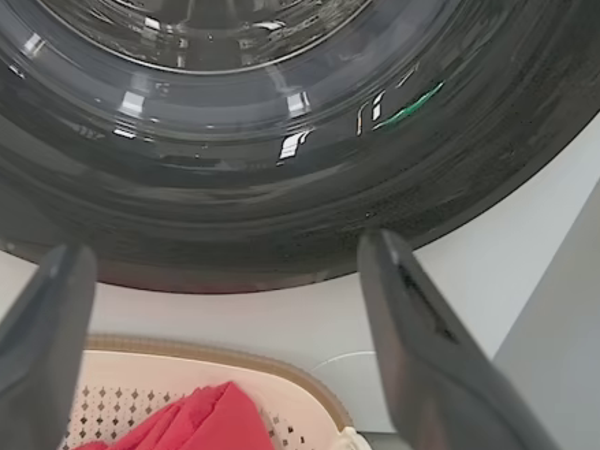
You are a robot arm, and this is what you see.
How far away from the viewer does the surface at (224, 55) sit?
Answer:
38.3 centimetres
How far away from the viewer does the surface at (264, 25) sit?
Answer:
37.5 centimetres
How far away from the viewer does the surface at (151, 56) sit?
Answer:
37.4 centimetres
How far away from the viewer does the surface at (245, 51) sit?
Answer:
38.3 centimetres
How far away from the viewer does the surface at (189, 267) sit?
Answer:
39.9 centimetres
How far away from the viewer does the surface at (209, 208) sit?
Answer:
38.2 centimetres
